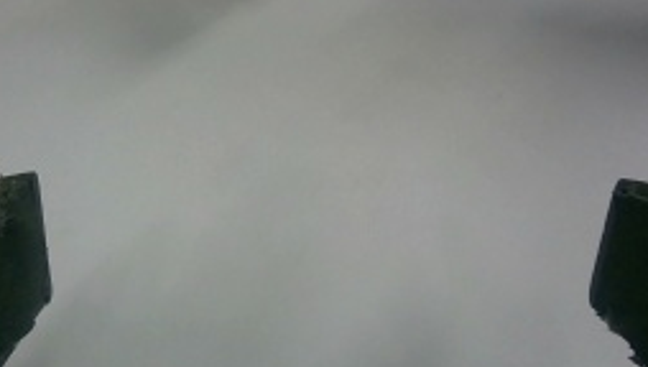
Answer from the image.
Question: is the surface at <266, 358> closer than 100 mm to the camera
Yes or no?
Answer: No.

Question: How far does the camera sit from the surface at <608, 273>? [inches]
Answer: 3.5 in.

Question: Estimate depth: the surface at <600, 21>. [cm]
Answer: 31.9 cm.

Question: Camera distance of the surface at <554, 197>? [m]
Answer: 0.227 m.

